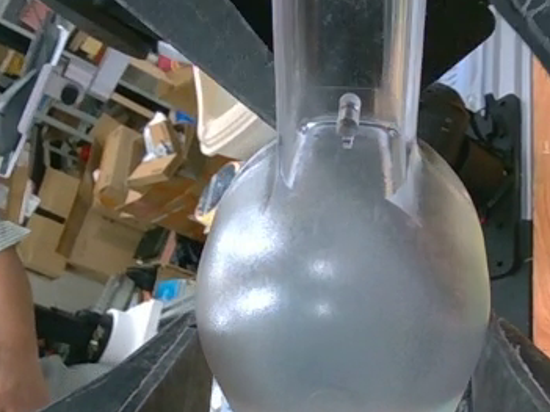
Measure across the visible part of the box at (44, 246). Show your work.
Real size ~ 32.5 cm
Edges: (36, 273), (54, 219)
Apparent size = sqrt((54 - 36)**2 + (273 - 219)**2) = 57 px
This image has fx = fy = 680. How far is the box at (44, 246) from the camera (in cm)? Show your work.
Depth = focal length * real size / apparent size = 680 * 32.5 / 57 = 387.7 cm
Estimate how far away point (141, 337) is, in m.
1.16
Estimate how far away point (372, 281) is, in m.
0.11
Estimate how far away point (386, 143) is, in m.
0.11
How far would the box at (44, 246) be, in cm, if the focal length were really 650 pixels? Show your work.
Depth = focal length * real size / apparent size = 650 * 32.5 / 57 = 370.6 cm
